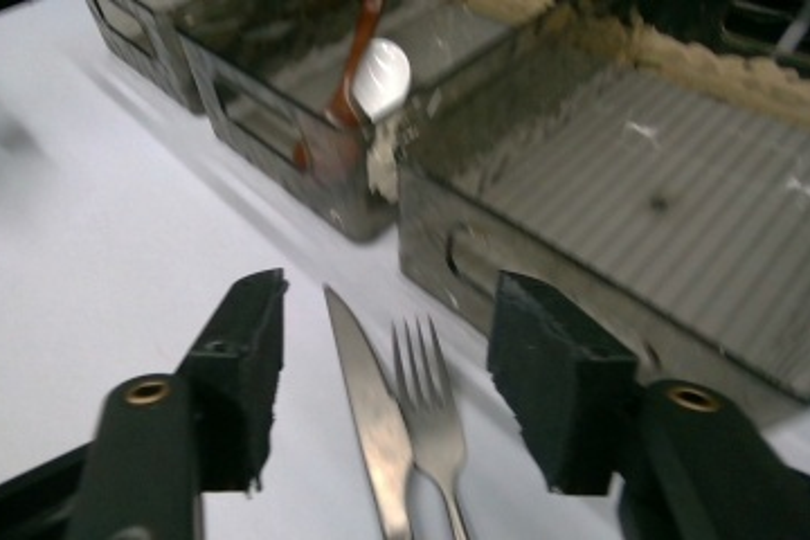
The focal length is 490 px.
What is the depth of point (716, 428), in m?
0.06
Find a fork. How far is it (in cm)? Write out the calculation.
Pixel: (428, 403)
Edge pixels: (410, 437), (460, 424)
Apparent size = sqrt((460 - 410)**2 + (437 - 424)**2) = 52 px
Real size ~ 2.1 cm
Distance from the camera = focal length * real size / apparent size = 490 * 2.1 / 52 = 19.8 cm
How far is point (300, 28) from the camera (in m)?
0.35
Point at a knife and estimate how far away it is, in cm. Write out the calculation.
Pixel: (383, 444)
Edge pixels: (355, 416), (396, 405)
Apparent size = sqrt((396 - 355)**2 + (416 - 405)**2) = 42 px
Real size ~ 1.8 cm
Distance from the camera = focal length * real size / apparent size = 490 * 1.8 / 42 = 21.0 cm
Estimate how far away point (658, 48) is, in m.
0.33
